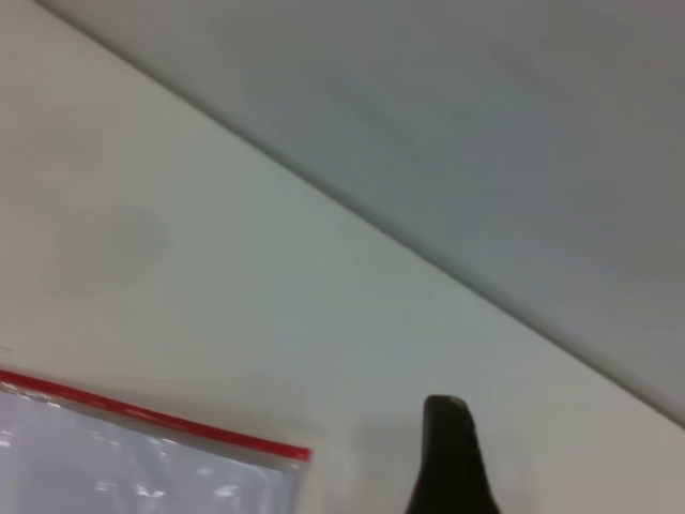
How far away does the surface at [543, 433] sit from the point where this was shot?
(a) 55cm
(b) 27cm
a
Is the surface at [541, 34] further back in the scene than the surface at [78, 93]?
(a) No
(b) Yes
a
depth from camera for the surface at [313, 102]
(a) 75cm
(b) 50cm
b
